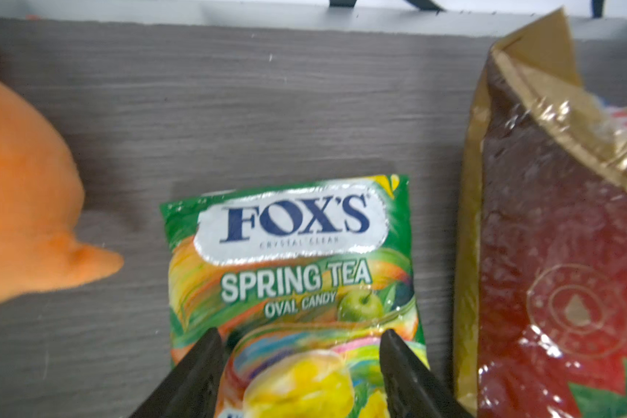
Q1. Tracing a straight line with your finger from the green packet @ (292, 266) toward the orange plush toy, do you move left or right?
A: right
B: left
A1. B: left

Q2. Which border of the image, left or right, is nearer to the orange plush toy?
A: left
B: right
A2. A: left

